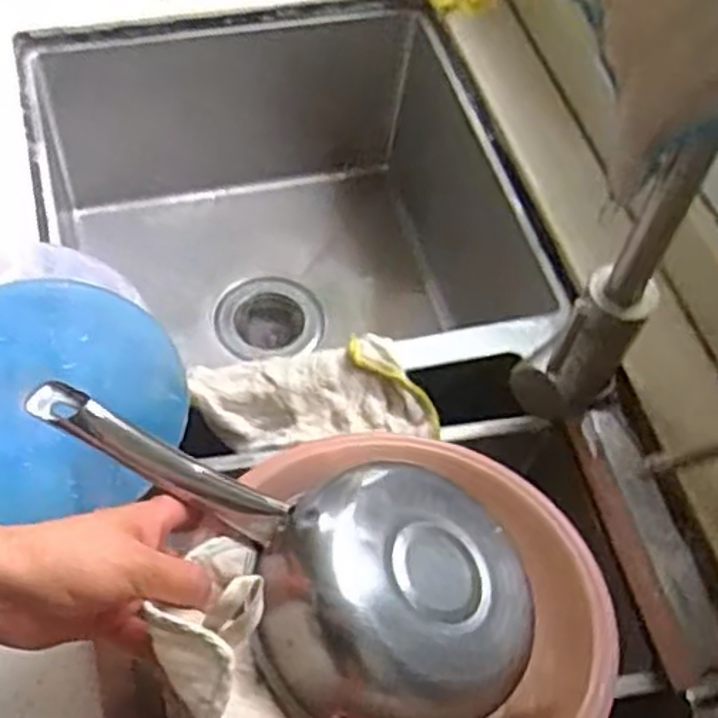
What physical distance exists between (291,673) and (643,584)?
262 millimetres

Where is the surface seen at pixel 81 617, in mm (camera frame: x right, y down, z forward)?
(-131, 122, 390)

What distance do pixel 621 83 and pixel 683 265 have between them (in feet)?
0.692

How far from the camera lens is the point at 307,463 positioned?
1.647 ft

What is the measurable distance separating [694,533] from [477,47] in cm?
49.0

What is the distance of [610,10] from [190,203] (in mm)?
573

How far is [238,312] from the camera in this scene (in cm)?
89.4

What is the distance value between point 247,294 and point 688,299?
1.411 ft

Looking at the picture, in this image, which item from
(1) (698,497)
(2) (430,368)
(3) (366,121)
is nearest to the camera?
(1) (698,497)

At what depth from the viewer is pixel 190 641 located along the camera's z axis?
38.6 cm

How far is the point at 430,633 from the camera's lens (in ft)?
1.369

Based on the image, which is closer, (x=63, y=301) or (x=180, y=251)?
(x=63, y=301)

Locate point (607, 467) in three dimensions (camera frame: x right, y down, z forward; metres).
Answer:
(0.165, 0.077, 0.601)

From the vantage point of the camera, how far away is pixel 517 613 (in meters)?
0.440

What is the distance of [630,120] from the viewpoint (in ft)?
1.577

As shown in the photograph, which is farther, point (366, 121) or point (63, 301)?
point (366, 121)

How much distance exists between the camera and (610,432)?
0.621 meters

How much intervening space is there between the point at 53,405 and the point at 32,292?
154 millimetres

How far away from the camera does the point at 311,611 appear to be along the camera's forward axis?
16.59 inches

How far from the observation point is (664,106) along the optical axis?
1.510ft

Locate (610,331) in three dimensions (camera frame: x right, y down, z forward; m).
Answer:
(0.158, -0.013, 0.583)

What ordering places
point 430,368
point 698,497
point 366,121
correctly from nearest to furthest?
point 698,497 → point 430,368 → point 366,121
